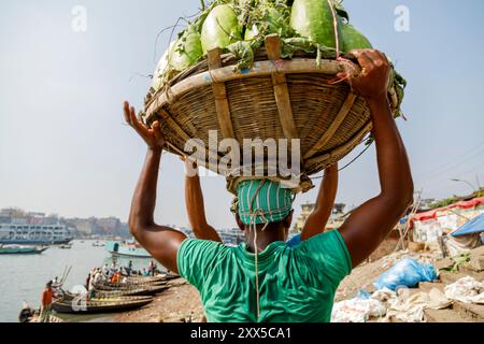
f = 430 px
Q1. Estimate the distance between the camera and the wicker basket located at <265, 106>. (Unit: cm) Write numbers in words.
A1. One hundred nineteen centimetres.

Q2. The man carrying basket located at <269, 221> to the rope located at <349, 163>, how far? (Unit: cm) Write numbers in words.
A2. Thirty-seven centimetres.

Q3. What's the z-distance of the rope located at <349, 163> from the camera? (Unit: cm) Write numbers in words.
A3. One hundred forty-two centimetres.

Q4. What's the distance to the man carrying basket located at <269, 221> from the camera position? (Unit: cm) Write numbers in words.
A4. One hundred twenty-four centimetres.

Q5. whether point <151, 128> is farther from the viewer than point <287, 57>
A5. Yep.

Q6. I'm wondering how far point <151, 128> is from the wicker basket located at <265, 106>. (Unit: cm) Write numbers in words.
A6. Thirty-seven centimetres.

